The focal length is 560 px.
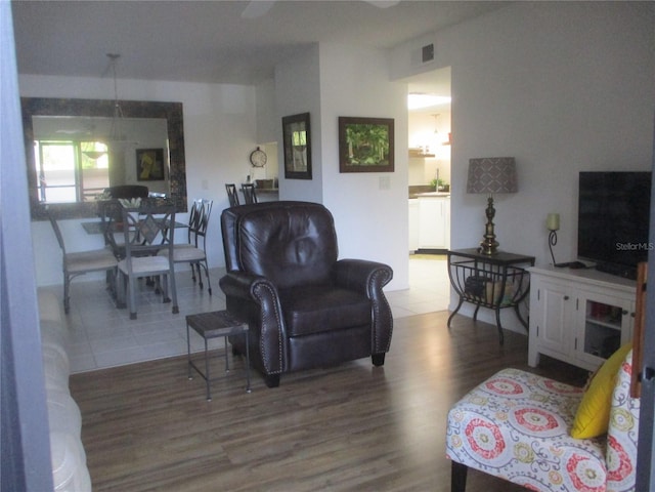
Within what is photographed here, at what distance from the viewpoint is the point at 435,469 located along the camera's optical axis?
8.03ft

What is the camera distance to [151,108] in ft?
23.6

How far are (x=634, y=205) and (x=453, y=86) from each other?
83.9 inches

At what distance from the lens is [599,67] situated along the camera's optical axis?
3629mm

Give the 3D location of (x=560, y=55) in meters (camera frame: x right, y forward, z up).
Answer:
(1.64, 3.90, 1.33)

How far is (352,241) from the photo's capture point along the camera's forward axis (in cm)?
579

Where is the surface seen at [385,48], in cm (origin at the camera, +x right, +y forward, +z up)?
(59, 568, 201)

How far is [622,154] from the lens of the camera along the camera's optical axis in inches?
138

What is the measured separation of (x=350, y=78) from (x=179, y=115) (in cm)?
283

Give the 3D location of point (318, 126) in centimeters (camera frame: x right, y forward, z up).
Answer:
(-9, 554, 119)

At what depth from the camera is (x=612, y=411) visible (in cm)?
167

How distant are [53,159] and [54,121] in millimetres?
460

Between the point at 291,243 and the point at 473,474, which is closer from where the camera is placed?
the point at 473,474

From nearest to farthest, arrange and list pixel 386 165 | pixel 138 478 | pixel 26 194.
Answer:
1. pixel 26 194
2. pixel 138 478
3. pixel 386 165

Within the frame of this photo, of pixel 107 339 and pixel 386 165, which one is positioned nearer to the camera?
pixel 107 339

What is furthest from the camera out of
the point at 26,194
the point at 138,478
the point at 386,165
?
the point at 386,165

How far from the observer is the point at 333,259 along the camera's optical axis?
4.03 meters

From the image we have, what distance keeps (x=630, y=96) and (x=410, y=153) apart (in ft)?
18.5

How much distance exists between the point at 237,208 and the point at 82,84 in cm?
413

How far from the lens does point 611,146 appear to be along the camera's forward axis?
3.58 meters

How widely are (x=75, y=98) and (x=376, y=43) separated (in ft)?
12.4

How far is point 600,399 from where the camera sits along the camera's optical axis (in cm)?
178

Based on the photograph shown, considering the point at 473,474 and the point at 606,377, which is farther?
the point at 473,474
